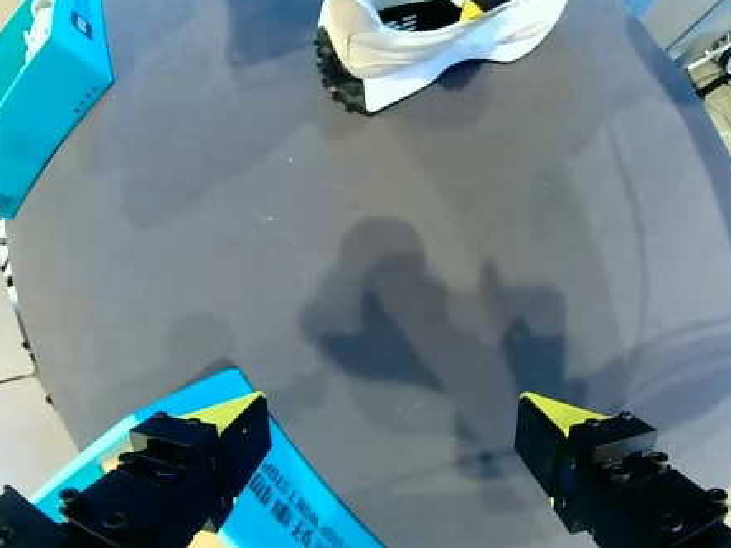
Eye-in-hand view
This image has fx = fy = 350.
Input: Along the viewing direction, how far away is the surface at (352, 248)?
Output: 29.0 cm
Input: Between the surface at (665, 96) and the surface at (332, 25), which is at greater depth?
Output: the surface at (665, 96)
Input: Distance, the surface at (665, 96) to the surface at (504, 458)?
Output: 45.4 cm
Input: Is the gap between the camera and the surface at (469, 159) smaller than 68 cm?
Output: yes
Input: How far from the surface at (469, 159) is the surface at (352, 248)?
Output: 12.8 cm
